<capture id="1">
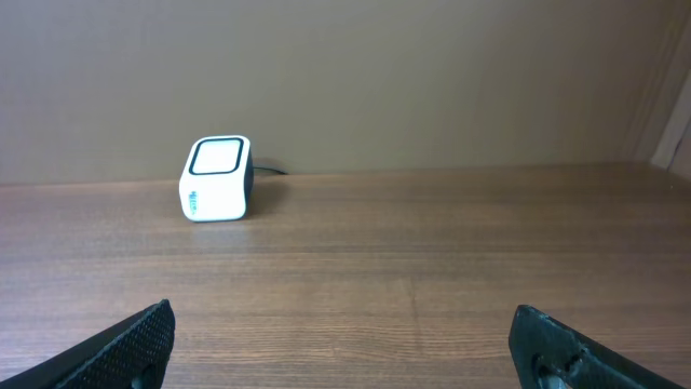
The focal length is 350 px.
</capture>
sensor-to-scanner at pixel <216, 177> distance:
18.9 inches
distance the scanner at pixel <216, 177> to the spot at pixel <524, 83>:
19.6 inches
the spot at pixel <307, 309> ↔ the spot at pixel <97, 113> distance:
20.2 inches
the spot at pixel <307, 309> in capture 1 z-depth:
13.4 inches
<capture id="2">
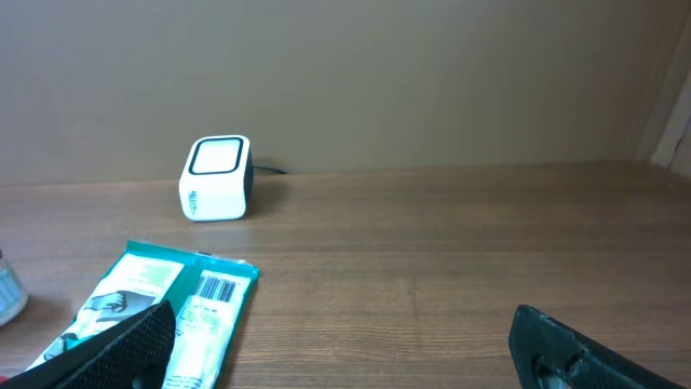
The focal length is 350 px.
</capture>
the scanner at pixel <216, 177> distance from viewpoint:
18.9 inches
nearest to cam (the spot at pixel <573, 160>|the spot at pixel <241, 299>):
the spot at pixel <241, 299>
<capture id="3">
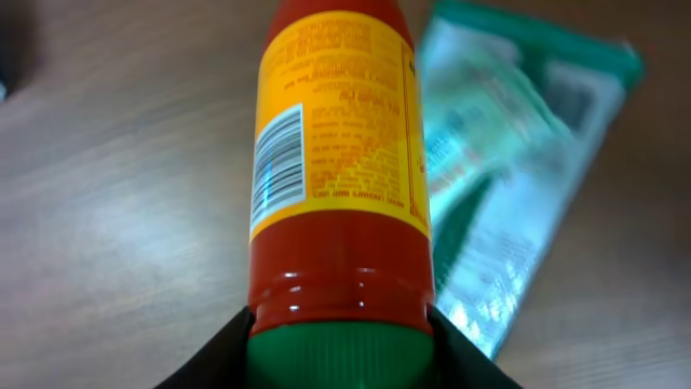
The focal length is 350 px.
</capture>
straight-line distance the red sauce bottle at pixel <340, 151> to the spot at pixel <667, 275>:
10.9 inches
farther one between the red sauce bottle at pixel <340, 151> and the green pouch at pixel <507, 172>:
the green pouch
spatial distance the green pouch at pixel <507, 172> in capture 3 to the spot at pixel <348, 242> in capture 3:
7.7 inches
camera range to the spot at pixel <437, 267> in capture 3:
9.5 inches
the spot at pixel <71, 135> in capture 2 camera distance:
23.6 inches
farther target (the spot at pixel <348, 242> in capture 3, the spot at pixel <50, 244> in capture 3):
the spot at pixel <50, 244> in capture 3
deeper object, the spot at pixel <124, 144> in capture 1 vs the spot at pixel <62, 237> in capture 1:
the spot at pixel <124, 144> in capture 1
